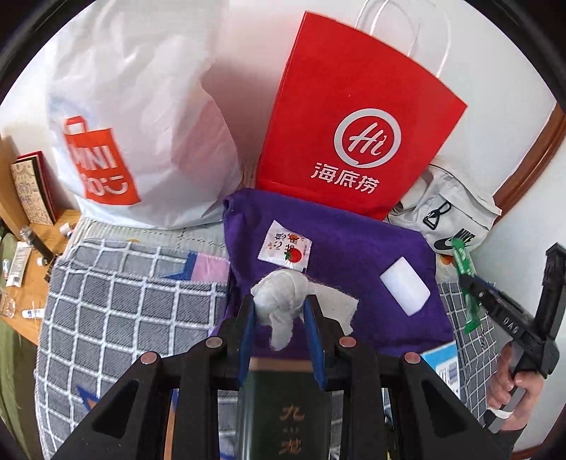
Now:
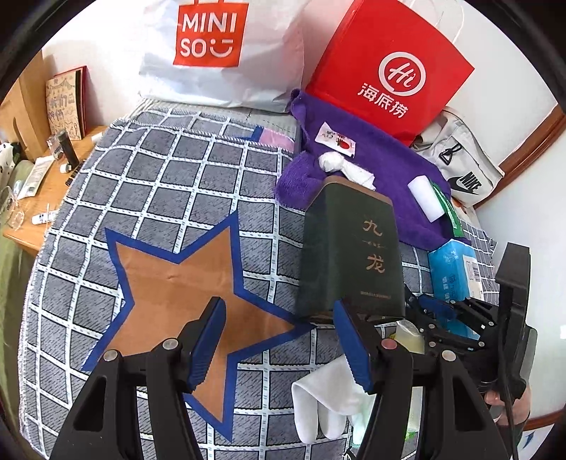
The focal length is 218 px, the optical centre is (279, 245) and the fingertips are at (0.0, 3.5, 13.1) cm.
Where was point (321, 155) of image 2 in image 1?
[257, 290]
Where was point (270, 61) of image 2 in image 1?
[175, 185]
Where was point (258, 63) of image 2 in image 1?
[163, 191]
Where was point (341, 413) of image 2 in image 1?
out of view
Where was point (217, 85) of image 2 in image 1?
[133, 217]
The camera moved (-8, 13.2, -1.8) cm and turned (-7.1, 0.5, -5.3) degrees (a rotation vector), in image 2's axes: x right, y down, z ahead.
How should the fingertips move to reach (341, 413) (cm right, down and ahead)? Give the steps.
Match in image 1: out of view, so can't triangulate
Estimated depth ≈ 12.7 cm
Right of the camera ≈ 4.8 cm
Down from the camera ≈ 13.0 cm
From the fingertips = (right, down, depth) − fingertips = (4.8, 13.0, 12.7) − (0.0, 3.5, 13.1) = (4.8, 9.5, -0.4) cm
Between the fingers? no
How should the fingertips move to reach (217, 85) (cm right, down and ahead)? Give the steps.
Match in image 1: (133, 217)
Lens distortion: too large to triangulate
Estimated depth ≈ 21.5 cm
Right of the camera ≈ -8.0 cm
Down from the camera ≈ -20.6 cm
From the fingertips = (right, down, depth) − fingertips = (-8.0, -20.6, 21.5) − (0.0, 3.5, 13.1) = (-8.0, -24.1, 8.4) cm
Between the fingers? no
